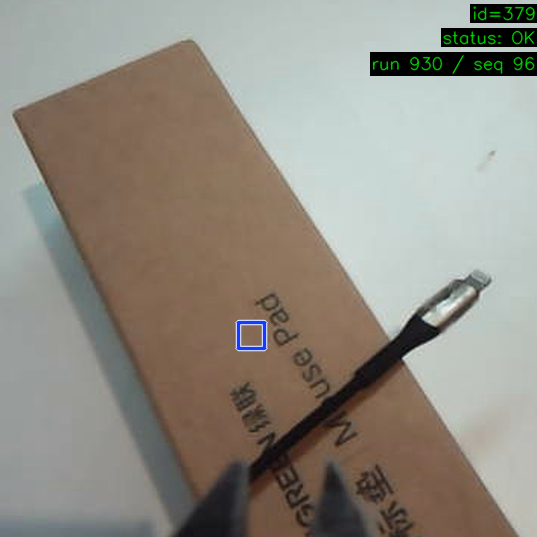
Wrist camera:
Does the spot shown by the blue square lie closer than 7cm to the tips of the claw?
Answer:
No.
